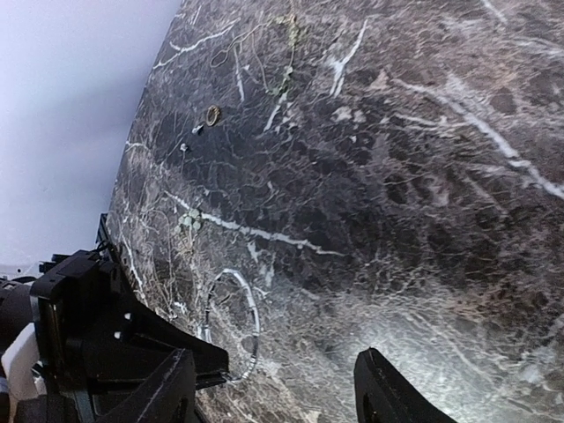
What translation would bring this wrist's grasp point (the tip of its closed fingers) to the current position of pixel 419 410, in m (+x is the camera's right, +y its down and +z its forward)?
(0.034, -0.005, -0.039)

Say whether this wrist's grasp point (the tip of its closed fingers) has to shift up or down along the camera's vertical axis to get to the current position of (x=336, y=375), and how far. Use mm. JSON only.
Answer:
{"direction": "down", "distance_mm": 59}

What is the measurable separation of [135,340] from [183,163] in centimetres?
24.5

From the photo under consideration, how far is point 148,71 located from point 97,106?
0.132 meters

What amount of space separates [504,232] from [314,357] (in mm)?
147

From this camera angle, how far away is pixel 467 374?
0.405 feet

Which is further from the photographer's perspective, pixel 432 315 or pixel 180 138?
pixel 180 138

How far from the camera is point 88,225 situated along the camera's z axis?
0.618 metres

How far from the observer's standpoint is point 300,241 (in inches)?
8.55

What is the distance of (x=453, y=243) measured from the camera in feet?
0.468

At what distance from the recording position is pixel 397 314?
16.0cm

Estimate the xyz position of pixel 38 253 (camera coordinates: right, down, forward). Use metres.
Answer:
(-0.547, 0.096, 0.550)

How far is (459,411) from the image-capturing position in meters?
0.121

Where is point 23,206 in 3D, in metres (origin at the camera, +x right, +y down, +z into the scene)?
(-0.543, -0.012, 0.499)

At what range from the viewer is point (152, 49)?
55.0 cm

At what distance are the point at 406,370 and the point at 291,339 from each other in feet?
0.297

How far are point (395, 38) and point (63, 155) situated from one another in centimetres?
62.7

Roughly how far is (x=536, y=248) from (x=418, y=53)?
139mm

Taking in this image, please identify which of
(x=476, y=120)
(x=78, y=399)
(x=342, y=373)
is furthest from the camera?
(x=342, y=373)

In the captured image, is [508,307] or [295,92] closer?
[508,307]

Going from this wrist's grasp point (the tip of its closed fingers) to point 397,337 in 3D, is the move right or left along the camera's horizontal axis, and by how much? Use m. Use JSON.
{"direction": "right", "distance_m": 0.072}

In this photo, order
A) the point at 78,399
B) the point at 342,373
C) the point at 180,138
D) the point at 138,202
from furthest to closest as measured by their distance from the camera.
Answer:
the point at 138,202, the point at 180,138, the point at 342,373, the point at 78,399

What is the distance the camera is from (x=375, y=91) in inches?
7.33

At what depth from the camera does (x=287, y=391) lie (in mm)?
206

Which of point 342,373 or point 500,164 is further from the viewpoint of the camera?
point 342,373

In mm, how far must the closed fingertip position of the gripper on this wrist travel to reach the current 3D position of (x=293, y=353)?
127

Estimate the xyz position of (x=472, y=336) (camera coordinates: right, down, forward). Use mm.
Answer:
(105, 66, 126)
